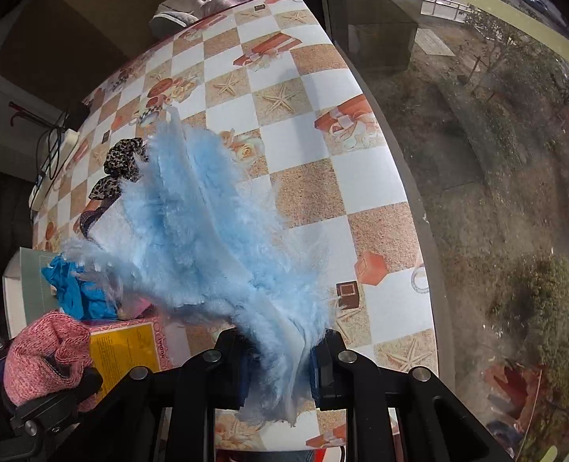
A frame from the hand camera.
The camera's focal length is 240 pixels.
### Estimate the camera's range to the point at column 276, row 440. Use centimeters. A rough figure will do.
19 cm

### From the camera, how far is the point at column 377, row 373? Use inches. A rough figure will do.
3 in

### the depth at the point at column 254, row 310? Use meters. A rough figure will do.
0.07 m

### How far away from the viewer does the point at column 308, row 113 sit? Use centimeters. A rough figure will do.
25 cm

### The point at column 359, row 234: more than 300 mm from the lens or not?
nope

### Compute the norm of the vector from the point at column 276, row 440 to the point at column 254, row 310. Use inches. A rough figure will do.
9 in

